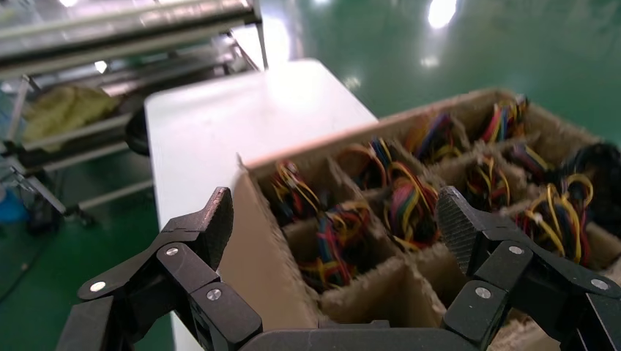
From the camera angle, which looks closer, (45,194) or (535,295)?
(535,295)

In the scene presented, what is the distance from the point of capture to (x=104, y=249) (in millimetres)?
1473

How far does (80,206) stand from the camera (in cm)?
154.5

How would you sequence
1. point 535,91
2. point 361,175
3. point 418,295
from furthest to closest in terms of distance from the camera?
point 535,91 → point 361,175 → point 418,295

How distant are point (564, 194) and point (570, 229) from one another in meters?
0.04

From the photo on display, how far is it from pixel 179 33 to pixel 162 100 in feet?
1.09

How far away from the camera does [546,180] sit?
0.34 meters

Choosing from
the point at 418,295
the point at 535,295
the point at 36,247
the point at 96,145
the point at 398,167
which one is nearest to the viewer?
the point at 535,295

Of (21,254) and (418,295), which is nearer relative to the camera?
(418,295)

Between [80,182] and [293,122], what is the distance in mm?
1550

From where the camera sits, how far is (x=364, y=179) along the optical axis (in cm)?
41.5

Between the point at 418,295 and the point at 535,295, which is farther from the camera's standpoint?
the point at 418,295

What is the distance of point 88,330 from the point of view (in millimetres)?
71

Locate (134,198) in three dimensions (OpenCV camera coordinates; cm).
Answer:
(-94.0, 10.2, 167.6)

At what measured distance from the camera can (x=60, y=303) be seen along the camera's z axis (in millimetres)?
1306

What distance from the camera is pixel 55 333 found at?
1228mm

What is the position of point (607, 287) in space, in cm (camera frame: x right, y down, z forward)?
(7.9, 2.9, 8.5)

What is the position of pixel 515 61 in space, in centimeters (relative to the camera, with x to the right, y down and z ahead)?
(157.0, -91.8, 245.2)

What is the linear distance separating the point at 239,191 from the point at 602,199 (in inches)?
15.71

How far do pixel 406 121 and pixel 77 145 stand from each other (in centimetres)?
135.5

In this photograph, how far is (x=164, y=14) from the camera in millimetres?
1102

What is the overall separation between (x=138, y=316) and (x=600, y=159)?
449 mm

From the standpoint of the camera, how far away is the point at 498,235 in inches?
4.21
